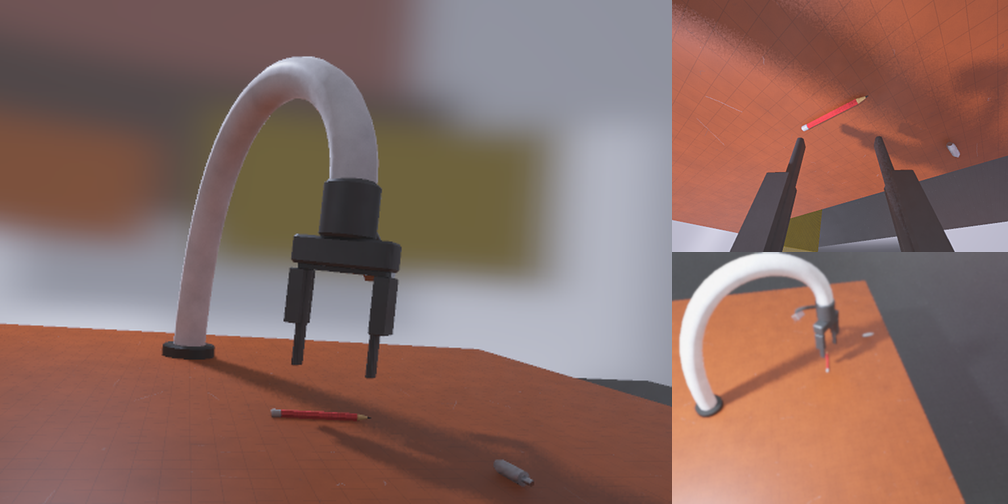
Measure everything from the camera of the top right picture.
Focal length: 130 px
Input: how far away is the plug at (952, 150) from the camera in this shot
[inches]
Output: about 9.0 inches
Input: how far away is the pencil at (833, 113) from the camera in this shot
[inches]
Output: about 7.3 inches
Input: how far away is pixel (802, 126) from the camera in this shot
[inches]
Output: about 8.1 inches
Input: how far away is pixel (998, 123) from the camera in this shot
[inches]
Output: about 8.1 inches
Input: how far away is pixel (689, 86) from the camera in this shot
[inches]
Output: about 6.7 inches
